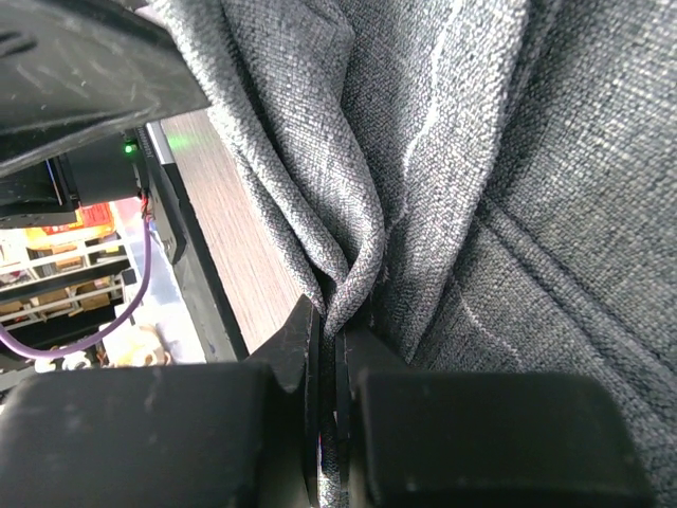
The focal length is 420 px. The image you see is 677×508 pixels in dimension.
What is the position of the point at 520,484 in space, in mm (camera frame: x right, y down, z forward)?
(13, 16, 29)

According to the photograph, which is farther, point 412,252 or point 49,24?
point 412,252

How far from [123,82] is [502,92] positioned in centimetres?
7.7

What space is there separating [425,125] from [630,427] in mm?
75

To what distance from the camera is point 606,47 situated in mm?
64

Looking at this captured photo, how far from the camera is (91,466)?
1.16 inches

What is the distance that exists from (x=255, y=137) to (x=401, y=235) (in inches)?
1.74

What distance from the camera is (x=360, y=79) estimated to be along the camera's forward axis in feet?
0.360

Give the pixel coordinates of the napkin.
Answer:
(349,265)

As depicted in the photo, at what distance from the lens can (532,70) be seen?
2.88 inches

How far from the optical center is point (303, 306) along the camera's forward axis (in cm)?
12.4

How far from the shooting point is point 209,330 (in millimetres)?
375

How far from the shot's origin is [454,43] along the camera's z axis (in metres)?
0.081

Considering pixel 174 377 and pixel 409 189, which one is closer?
pixel 174 377

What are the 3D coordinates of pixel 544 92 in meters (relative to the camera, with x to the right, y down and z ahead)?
(0.037, -0.029, 0.074)

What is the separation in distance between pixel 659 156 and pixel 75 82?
11.1 centimetres

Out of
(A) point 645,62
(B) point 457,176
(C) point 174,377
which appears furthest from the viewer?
(B) point 457,176

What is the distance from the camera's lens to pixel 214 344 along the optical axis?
1.228ft
